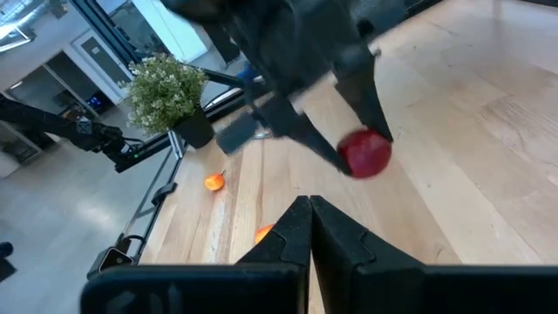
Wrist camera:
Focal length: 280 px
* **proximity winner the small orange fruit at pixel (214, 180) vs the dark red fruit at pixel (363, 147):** The dark red fruit.
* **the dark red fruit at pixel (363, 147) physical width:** 0.037 meters.
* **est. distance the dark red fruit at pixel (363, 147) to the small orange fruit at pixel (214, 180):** 0.303 meters.
